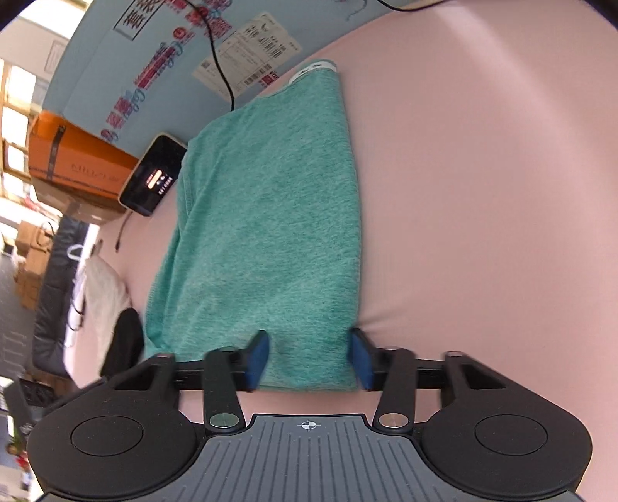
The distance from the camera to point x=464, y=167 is 15.1 cm.
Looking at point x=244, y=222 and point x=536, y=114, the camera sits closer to point x=536, y=114.
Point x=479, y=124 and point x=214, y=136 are 26.6 cm apart.
